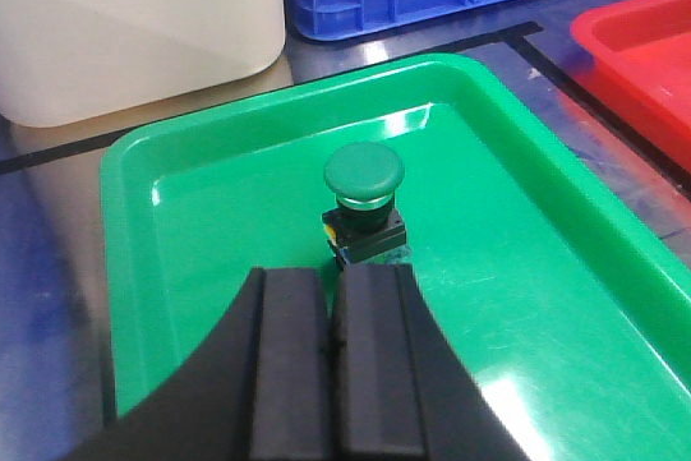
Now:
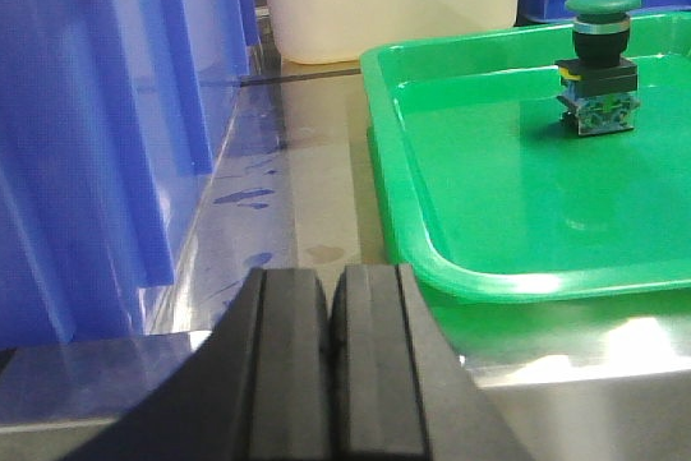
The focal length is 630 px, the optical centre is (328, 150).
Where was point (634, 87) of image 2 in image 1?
[403, 241]
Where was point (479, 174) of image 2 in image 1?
hidden
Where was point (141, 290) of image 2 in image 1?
out of view
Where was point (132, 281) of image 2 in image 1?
out of view
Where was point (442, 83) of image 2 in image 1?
[207, 174]
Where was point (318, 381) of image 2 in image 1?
on the gripper
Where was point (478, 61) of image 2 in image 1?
[245, 139]
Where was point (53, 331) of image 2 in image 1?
out of view
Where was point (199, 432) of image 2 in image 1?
on the gripper
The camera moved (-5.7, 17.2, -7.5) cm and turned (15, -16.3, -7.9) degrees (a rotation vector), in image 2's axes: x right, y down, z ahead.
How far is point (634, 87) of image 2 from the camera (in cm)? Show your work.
Same point in image 1: (403, 241)
Lens distortion: small
Corrected for the turn = (403, 241) rotated by (-15, 16.3, 7.9) degrees = (583, 461)
Disparity in y = 461 - 87 = 374 px
Pixels from centre = 461 - 150 = 311 px
Depth = (focal length * move down - pixels from centre * move ahead) / disparity = (630 * 17.2 - 311 * (-7.5)) / 374 = (10836 - (-2332.5)) / 374 = 13168.5 / 374 = 35.2 cm
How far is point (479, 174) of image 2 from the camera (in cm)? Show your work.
Same point in image 1: hidden, so can't triangulate
Depth ≈ 33.9 cm
